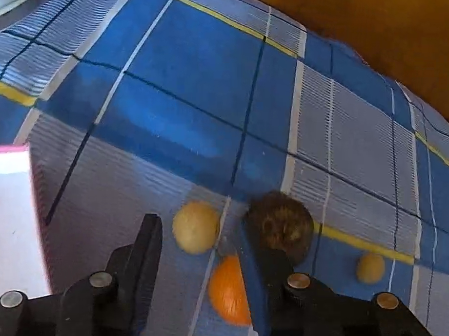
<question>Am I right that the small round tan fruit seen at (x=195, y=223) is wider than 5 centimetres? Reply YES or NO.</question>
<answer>NO</answer>
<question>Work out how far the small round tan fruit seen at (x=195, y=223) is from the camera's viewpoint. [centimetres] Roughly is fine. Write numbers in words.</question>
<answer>fifteen centimetres</answer>
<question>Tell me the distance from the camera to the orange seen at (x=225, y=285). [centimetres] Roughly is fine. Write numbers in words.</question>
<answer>fourteen centimetres</answer>
